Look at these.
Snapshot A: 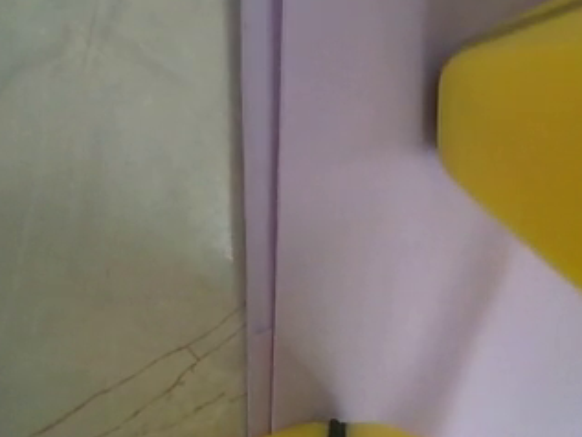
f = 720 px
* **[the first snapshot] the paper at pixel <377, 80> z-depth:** 0.083 m.
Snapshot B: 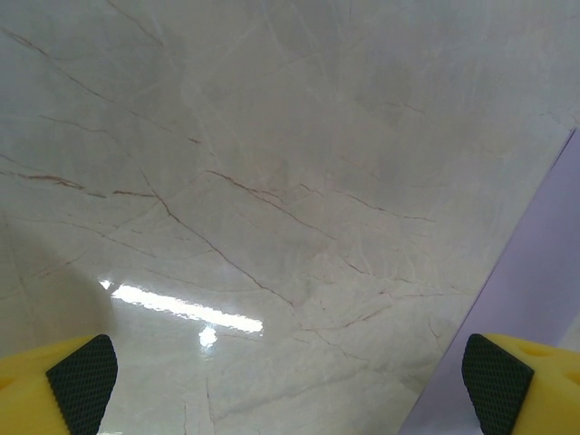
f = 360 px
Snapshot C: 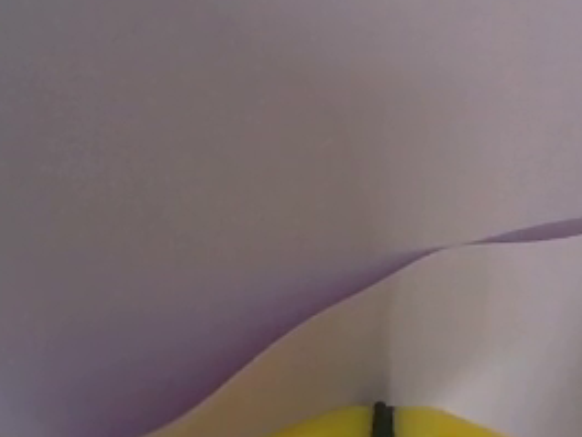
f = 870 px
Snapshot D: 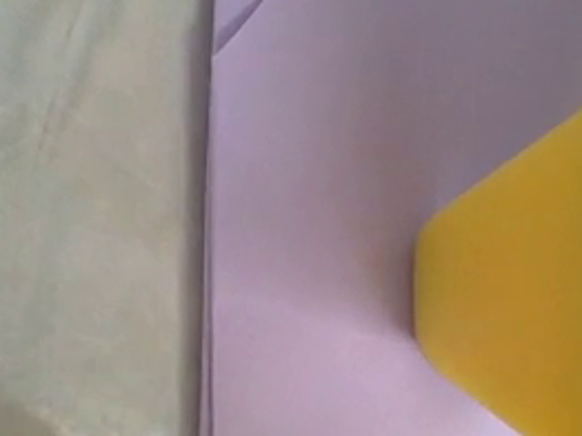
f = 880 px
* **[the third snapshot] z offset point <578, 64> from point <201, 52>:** 0.032 m.
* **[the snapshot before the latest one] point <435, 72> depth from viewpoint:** 0.078 m.
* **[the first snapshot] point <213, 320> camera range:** 0.081 m.
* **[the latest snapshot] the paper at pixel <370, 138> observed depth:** 0.099 m.
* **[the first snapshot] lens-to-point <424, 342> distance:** 0.098 m.
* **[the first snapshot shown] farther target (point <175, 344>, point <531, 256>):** Point <531, 256>.
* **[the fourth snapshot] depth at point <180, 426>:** 0.083 m.
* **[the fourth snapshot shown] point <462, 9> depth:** 0.109 m.
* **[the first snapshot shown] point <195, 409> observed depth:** 0.083 m.
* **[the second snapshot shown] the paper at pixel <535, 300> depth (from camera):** 0.190 m.
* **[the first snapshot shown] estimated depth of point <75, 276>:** 0.072 m.
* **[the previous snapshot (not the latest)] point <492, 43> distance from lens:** 0.081 m.
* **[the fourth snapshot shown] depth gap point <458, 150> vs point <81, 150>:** 0.036 m.
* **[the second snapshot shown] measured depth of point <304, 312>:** 0.126 m.
